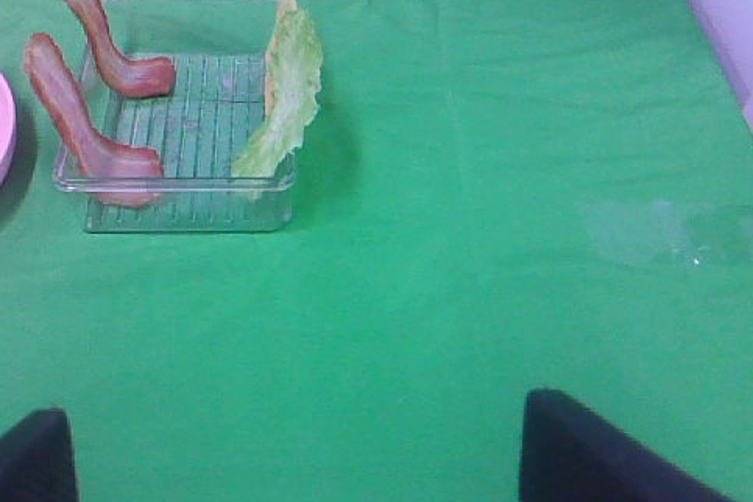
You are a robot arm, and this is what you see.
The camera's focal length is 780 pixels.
(1) The bacon @ x=136, y=77 sits on which side of the fingers, left or right?
[A] left
[B] right
Solution: A
(2) Tell me how much farther the gripper must advance to line up with the bacon @ x=136, y=77.
[A] 30 cm
[B] 44 cm
[C] 20 cm
[D] 14 cm
Solution: B
